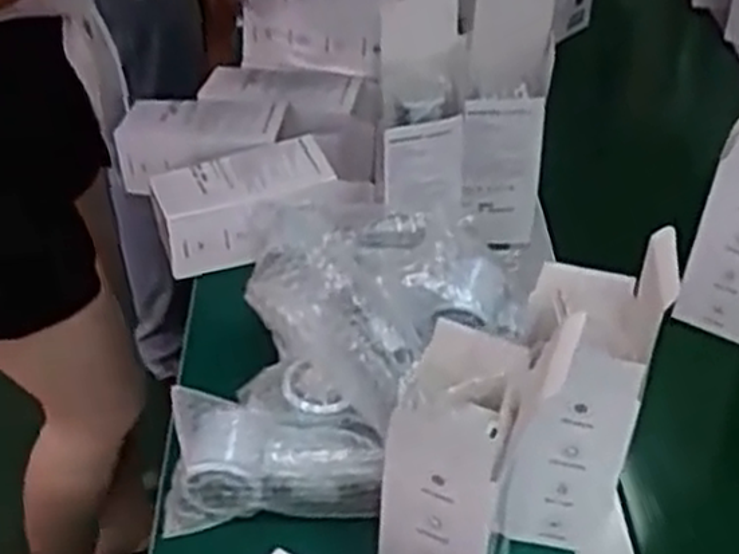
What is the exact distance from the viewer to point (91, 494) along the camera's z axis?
1267mm

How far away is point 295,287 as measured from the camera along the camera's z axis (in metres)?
0.740

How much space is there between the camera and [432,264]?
76.1 centimetres

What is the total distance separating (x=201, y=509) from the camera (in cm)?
70.3

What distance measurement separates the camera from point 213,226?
2.943 ft

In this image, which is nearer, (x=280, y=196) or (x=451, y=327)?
(x=451, y=327)

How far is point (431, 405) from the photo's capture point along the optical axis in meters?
0.568

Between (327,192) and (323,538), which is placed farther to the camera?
(327,192)

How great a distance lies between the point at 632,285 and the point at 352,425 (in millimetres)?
227

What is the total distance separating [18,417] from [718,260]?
1392mm

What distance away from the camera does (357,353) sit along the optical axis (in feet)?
2.280

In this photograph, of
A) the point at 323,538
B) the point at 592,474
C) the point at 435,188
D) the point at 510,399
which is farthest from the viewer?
the point at 435,188

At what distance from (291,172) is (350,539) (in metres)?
0.364

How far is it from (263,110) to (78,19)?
0.188 metres

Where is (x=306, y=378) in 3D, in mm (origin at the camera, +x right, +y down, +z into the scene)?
(-48, 77, 754)

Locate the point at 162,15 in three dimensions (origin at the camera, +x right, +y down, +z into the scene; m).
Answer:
(-0.243, -0.309, 1.191)

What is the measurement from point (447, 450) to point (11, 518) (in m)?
1.446

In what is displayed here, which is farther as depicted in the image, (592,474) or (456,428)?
(592,474)

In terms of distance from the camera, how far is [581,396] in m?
0.607

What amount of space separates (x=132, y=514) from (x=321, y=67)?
34.84 inches

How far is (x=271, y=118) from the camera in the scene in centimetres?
98.7

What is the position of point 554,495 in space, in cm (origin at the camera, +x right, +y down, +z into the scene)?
(12.3, 14.6, 65.7)

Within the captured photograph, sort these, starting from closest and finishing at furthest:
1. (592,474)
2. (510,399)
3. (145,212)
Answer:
(510,399)
(592,474)
(145,212)
